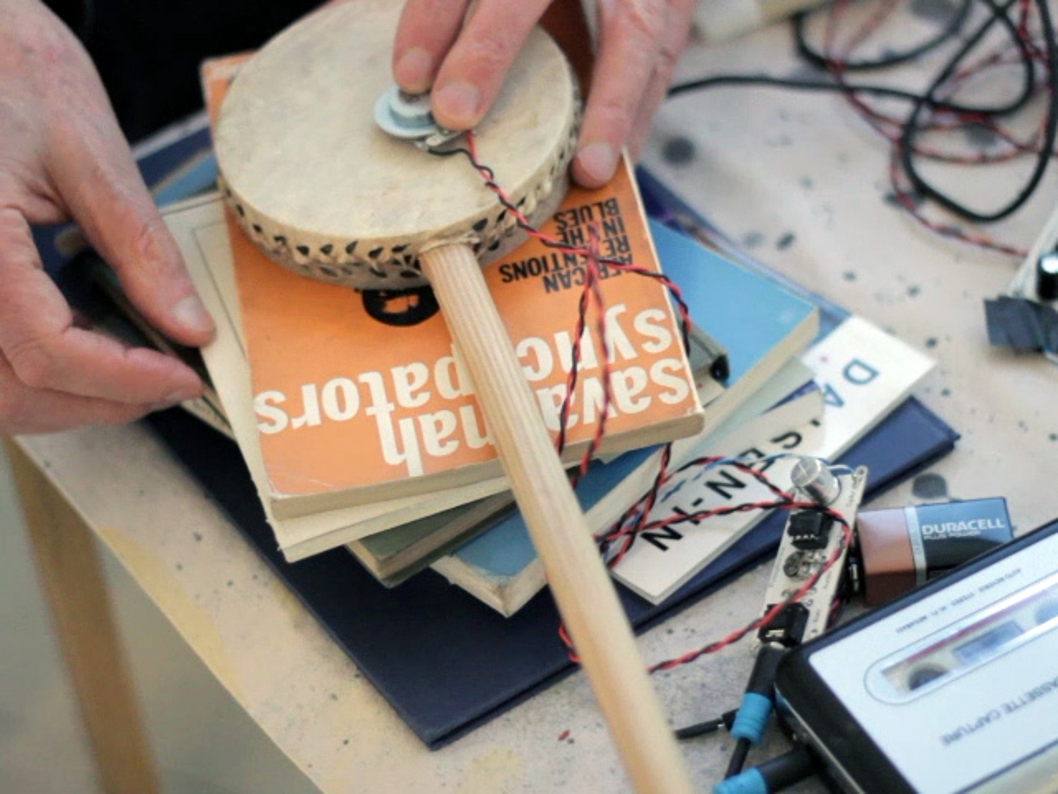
est. distance the black electronic connector near (754,705) to the paperback book near (412,374) (cm) ... 14.2
est. distance the battery near (924,543) to the blue book cover near (457,617) (cm) ... 14.7
est. distance the stack of books near (476,520) to point (931,148) (cm) ... 24.8
